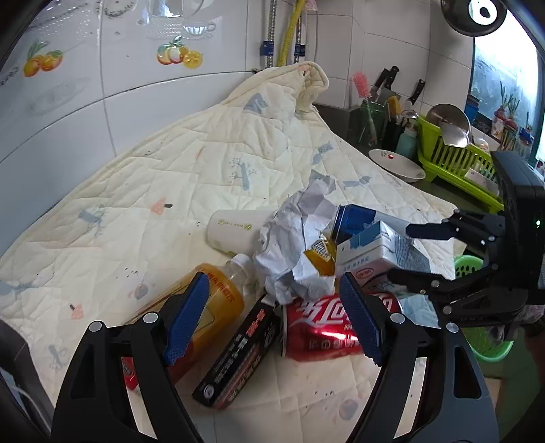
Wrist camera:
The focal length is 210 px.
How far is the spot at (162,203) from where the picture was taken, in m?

About 0.285m

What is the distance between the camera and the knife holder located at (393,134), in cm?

About 64.0cm

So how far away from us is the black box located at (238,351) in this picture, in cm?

About 14.4cm

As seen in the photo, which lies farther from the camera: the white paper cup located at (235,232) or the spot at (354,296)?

The white paper cup located at (235,232)

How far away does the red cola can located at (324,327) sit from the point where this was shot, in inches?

About 5.7in

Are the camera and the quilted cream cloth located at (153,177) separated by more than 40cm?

No

